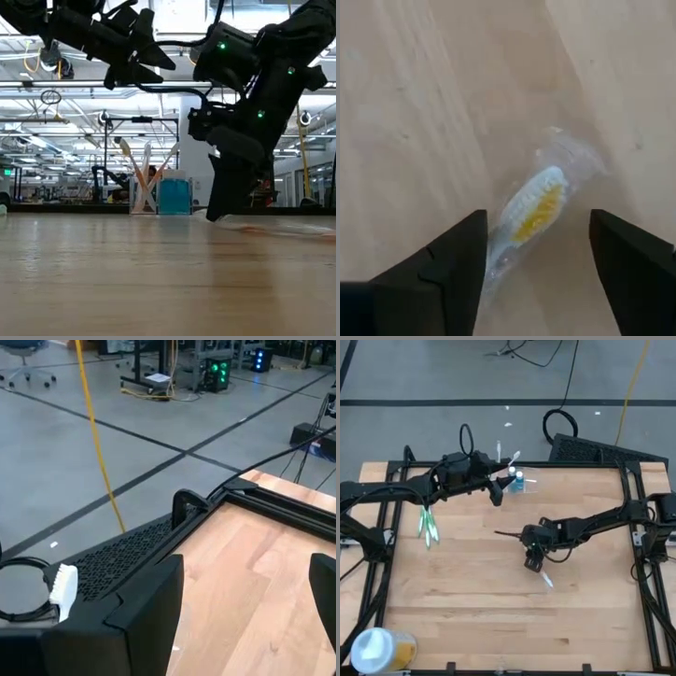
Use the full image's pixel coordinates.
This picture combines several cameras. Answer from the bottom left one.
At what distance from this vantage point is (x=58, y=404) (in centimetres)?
364.7

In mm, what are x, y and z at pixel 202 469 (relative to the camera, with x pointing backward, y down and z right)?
(-2542, -326, 294)

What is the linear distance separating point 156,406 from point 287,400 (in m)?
2.094

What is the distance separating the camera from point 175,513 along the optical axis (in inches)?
23.88

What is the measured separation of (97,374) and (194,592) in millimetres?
5009

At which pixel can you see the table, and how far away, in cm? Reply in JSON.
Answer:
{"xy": [248, 610], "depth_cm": 39.9}

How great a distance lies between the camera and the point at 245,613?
39.6cm

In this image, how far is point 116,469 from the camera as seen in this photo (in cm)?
248.1

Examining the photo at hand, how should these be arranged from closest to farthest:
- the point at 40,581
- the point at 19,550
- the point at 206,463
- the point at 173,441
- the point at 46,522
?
1. the point at 40,581
2. the point at 19,550
3. the point at 46,522
4. the point at 206,463
5. the point at 173,441

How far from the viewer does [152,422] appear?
3358 millimetres

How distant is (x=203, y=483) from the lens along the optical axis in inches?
92.64

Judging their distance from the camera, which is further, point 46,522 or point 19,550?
point 46,522

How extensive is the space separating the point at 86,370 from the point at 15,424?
7.314ft

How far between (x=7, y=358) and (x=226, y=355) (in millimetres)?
3296

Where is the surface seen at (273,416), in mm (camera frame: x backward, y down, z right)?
(-3806, -1210, 1376)

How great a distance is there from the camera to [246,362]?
225.73 inches

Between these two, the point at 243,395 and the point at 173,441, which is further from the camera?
the point at 243,395

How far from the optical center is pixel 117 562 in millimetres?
847
